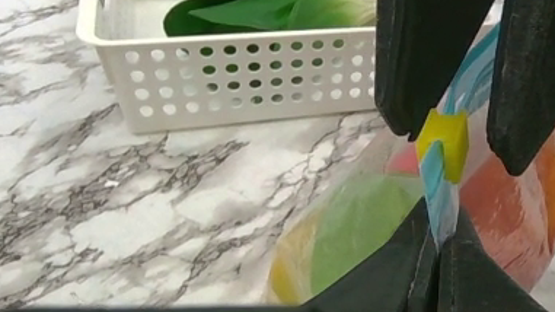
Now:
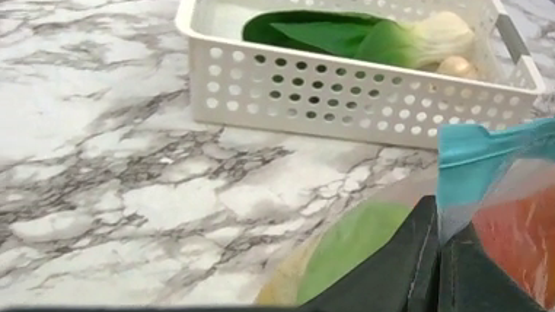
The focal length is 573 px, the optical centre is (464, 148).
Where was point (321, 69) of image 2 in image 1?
[252, 49]
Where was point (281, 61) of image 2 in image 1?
[207, 50]
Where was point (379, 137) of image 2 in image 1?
[336, 107]
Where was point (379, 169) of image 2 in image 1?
[343, 141]
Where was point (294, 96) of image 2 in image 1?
[234, 84]
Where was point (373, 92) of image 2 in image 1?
[316, 61]
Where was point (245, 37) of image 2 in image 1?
[168, 32]
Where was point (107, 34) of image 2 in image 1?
[19, 62]
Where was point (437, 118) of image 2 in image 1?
hidden
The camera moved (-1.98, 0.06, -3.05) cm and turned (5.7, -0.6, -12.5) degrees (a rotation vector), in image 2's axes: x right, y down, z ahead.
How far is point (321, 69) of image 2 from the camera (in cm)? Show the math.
Match in image 1: (252, 49)
Lens distortion: small
With the camera's turn undone = (252, 49) rotated by (-5.7, 0.6, 12.5) degrees = (282, 65)
Shift in x = 282 - 321 = -39 px
Pixels from centre = 282 - 464 = -182 px
Depth = (focal length * move right - pixels from centre * move ahead) / shift = (573 * (-1.98) - (-182) * (-3.05)) / (-39) = (-1134.54 - 555.1) / (-39) = -1689.64 / (-39) = 43.3 cm
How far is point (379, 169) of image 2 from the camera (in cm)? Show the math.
Match in image 1: (343, 141)
Lens distortion: small
With the camera's turn undone = (343, 141) rotated by (-5.7, 0.6, 12.5) degrees = (347, 172)
Shift in x = 347 - 379 = -32 px
Pixels from centre = 347 - 464 = -117 px
Depth = (focal length * move right - pixels from centre * move ahead) / shift = (573 * (-1.98) - (-117) * (-3.05)) / (-32) = (-1134.54 - 356.85) / (-32) = -1491.39 / (-32) = 46.6 cm
